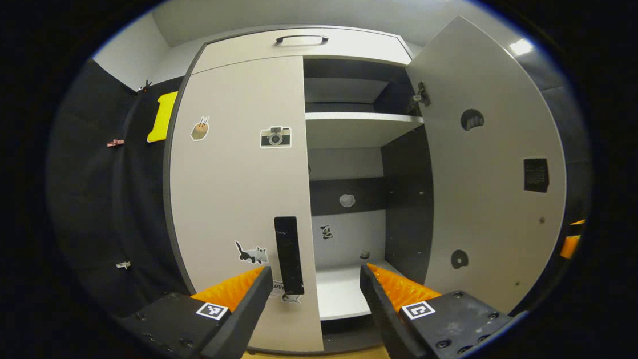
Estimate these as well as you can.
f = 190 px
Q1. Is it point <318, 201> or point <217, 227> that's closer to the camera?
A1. point <217, 227>

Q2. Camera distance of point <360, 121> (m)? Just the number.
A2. 0.346

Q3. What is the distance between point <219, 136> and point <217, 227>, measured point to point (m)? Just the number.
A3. 0.174

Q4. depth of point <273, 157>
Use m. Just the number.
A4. 0.274

